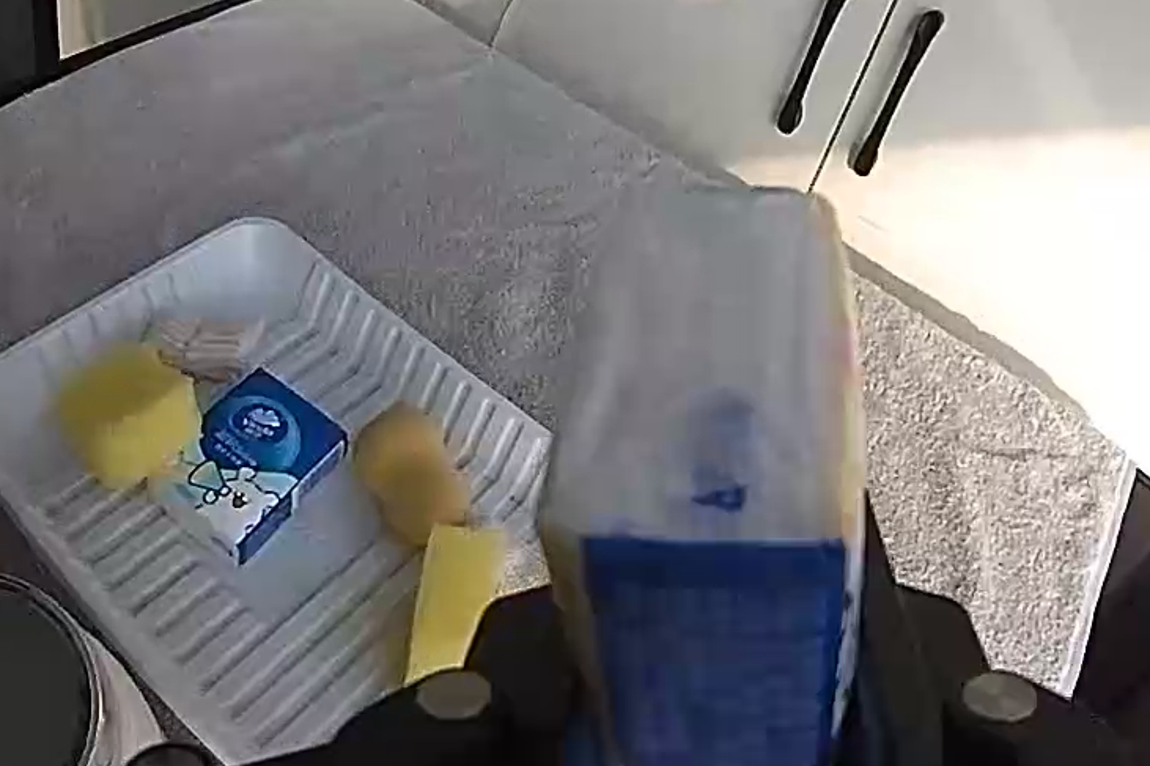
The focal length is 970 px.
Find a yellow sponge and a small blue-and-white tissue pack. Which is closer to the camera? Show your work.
Yellow sponge: pixel (126, 411), depth ≈ 32.1 cm
Small blue-and-white tissue pack: pixel (702, 502), depth ≈ 6.9 cm
Compare the depths: 6.9 < 32.1
Closer to the camera: small blue-and-white tissue pack
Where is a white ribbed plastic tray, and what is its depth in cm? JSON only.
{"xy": [265, 651], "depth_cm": 31.7}
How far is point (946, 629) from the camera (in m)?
0.090
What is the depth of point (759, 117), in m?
0.704
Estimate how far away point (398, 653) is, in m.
0.337
